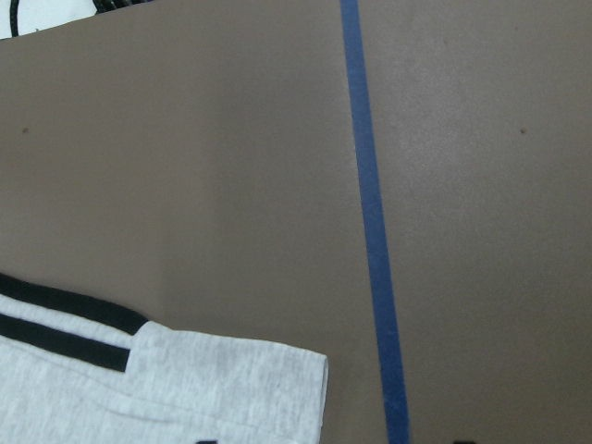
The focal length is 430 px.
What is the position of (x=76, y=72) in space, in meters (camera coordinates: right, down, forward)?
(-0.148, -0.099, 0.286)

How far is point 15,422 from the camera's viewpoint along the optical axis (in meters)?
0.21

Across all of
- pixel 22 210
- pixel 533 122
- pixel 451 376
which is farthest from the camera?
pixel 22 210

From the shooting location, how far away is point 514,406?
180 millimetres

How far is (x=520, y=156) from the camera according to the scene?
209mm

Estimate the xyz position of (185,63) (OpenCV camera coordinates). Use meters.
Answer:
(-0.070, -0.099, 0.269)

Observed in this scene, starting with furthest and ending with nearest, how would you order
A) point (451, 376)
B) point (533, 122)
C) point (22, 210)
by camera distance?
point (22, 210)
point (533, 122)
point (451, 376)

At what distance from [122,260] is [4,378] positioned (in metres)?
0.08

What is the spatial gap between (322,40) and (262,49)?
37 mm

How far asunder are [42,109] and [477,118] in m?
0.27

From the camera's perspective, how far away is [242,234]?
22.8cm

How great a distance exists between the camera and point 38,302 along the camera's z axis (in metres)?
0.24

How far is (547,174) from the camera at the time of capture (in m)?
0.20

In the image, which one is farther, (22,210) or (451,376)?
(22,210)

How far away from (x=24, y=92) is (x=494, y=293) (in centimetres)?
31.6

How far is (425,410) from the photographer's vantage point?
0.19m

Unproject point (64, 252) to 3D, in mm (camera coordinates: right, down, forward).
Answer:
(-136, 18, 249)

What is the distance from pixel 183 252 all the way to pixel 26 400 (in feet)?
0.35

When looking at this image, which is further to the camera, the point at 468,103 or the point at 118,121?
the point at 118,121

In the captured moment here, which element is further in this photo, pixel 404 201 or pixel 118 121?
pixel 118 121

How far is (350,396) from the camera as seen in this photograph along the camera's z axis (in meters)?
0.20

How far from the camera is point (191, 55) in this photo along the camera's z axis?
0.27 meters

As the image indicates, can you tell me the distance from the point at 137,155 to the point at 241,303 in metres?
0.11
